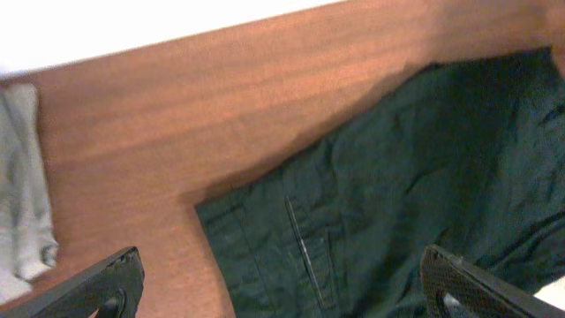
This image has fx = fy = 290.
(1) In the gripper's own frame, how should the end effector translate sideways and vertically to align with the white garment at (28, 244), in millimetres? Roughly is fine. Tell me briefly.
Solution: You'd move 290 mm left and 156 mm down.
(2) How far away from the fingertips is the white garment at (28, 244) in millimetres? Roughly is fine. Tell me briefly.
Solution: About 373 mm from the white garment at (28, 244).
